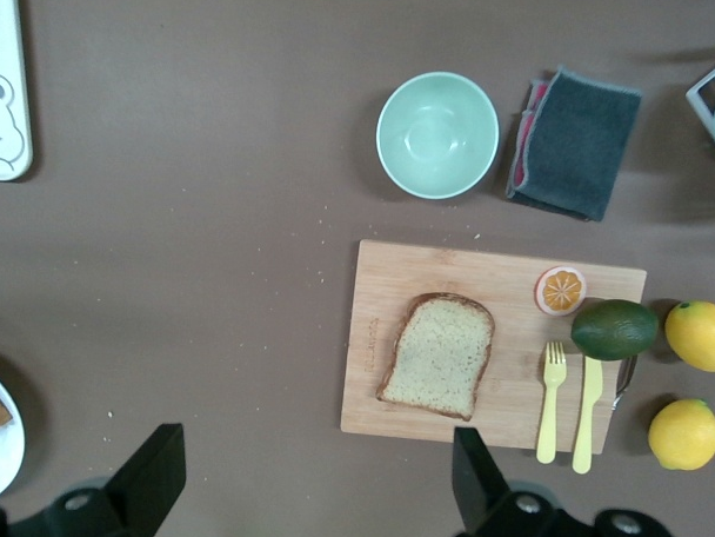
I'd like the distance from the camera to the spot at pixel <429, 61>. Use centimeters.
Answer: 48.0 centimeters
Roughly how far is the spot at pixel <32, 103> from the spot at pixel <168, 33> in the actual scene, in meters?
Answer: 0.170 meters
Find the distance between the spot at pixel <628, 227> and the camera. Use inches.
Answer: 20.3 inches
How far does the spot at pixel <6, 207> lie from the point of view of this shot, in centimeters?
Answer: 51.4 centimeters
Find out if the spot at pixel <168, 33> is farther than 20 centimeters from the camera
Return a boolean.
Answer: true
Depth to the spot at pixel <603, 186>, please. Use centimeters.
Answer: 48.8 centimeters
